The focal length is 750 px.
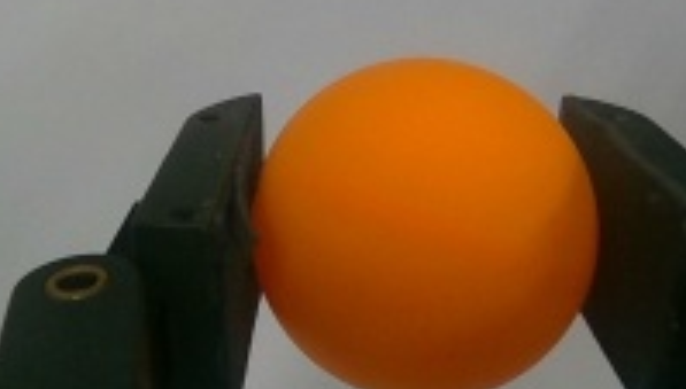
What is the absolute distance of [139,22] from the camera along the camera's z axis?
0.246 meters

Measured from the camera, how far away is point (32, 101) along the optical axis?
227 millimetres

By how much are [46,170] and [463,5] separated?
0.524ft

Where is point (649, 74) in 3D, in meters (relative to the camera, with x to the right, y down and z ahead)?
(0.119, -0.047, 0.289)

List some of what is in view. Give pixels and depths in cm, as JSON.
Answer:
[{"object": "orange ball", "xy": [425, 228], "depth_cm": 7.9}]

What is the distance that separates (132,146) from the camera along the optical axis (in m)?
0.229

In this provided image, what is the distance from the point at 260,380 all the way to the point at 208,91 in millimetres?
93

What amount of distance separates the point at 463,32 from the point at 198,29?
0.097 m

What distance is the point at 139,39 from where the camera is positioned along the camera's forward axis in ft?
0.798

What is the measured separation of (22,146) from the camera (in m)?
0.221

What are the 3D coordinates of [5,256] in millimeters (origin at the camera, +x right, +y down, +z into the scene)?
(-94, 17, 208)

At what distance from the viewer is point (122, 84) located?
0.236 m

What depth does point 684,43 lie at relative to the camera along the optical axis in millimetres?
299

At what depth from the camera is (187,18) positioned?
0.820 feet
